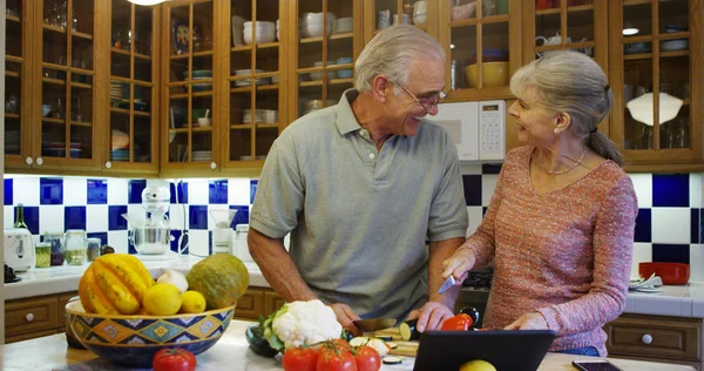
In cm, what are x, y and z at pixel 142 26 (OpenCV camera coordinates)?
(-118, -89, 398)

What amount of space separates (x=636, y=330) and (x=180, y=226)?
2746mm

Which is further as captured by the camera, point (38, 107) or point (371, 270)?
point (38, 107)

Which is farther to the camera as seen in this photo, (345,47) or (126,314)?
(345,47)

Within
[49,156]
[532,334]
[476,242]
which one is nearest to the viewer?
[532,334]

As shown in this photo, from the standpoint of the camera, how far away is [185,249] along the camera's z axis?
14.2ft

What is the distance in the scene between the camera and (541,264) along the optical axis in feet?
5.49

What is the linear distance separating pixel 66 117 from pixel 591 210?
9.05 feet

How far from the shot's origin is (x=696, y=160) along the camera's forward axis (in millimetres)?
2861

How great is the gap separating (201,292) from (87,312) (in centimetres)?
22

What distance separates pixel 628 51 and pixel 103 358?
2480 millimetres

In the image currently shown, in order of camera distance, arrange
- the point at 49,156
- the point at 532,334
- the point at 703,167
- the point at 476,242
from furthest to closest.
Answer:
the point at 49,156
the point at 703,167
the point at 476,242
the point at 532,334

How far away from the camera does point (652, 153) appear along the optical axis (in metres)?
2.94

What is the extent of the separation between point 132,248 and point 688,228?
10.0 feet

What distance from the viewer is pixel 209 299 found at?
1409 mm

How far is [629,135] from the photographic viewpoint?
300cm

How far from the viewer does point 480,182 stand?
360 centimetres

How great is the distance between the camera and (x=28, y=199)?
3678 mm

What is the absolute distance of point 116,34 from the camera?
12.6 ft

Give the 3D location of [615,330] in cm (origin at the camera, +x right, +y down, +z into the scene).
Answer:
(101, 56, 273)

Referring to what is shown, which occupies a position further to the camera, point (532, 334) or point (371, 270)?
point (371, 270)

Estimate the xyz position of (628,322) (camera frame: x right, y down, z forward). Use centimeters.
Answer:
(106, 52, 272)

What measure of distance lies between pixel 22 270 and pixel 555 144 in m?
2.55
